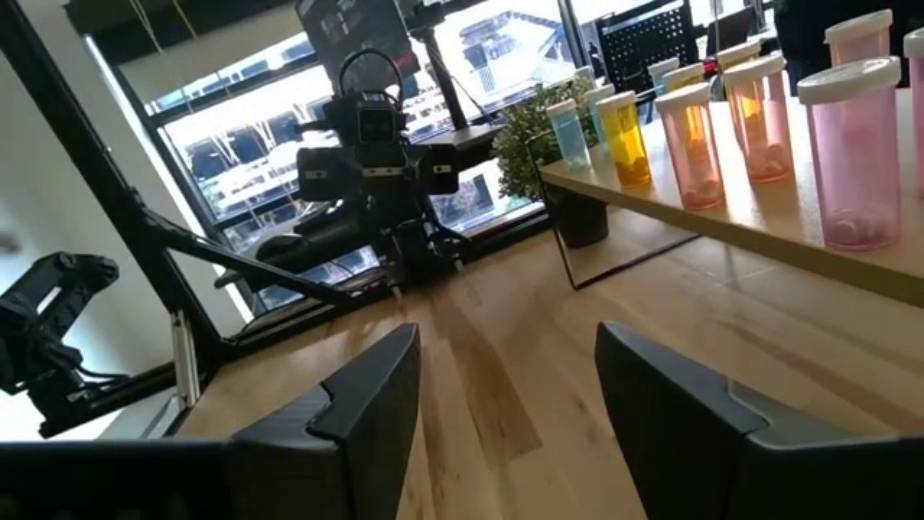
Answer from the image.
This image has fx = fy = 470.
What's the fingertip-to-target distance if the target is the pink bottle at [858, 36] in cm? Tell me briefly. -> That's about 26 cm.
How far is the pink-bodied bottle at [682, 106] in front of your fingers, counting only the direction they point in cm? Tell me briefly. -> 16 cm along the approach axis.
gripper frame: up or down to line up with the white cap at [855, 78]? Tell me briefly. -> Go up.
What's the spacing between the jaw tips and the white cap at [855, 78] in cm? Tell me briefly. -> approx 15 cm
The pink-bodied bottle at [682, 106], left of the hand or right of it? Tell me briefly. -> Right, I think.
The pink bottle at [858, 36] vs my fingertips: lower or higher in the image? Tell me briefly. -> In the image, the pink bottle at [858, 36] appears higher than the fingertips.
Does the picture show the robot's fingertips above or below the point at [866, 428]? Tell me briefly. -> The robot's fingertips appear above the point at [866, 428] in the picture.
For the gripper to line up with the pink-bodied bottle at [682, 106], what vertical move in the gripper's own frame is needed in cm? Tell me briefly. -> Approximately 5 cm up.
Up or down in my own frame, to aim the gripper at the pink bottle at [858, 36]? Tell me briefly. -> The gripper should go up.
